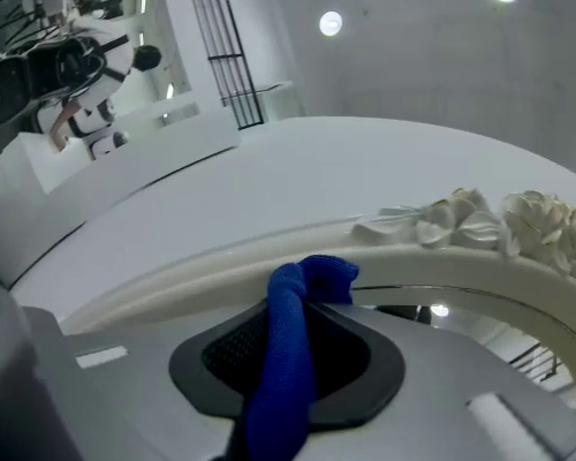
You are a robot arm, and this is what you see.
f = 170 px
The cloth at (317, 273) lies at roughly 10.8cm from the camera.
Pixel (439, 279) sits 9.6cm from the camera.
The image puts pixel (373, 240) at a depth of 10.9cm.
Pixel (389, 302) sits 13.3cm from the camera.
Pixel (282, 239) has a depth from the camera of 12.9cm.
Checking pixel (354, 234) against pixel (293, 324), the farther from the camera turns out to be pixel (354, 234).
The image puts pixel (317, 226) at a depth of 13.2cm.
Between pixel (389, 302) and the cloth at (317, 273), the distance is 8.0cm.
